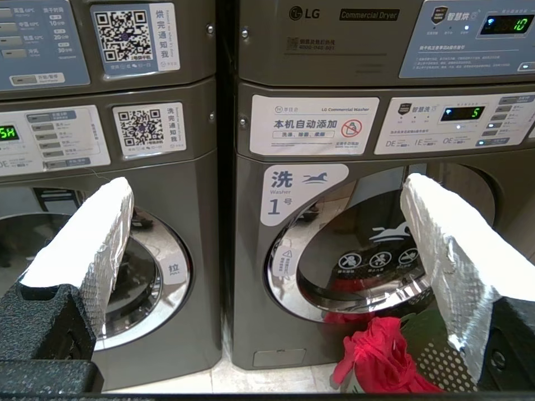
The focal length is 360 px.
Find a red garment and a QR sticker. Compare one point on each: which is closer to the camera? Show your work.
Red garment: pixel (379, 361), depth ≈ 93.8 cm
QR sticker: pixel (123, 27), depth ≈ 45.0 cm
Depths: 45.0 < 93.8
Closer: QR sticker
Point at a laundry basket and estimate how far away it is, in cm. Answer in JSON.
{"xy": [436, 358], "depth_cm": 110.8}
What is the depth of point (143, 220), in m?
0.682
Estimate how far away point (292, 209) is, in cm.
68.9
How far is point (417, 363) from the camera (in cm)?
113.2
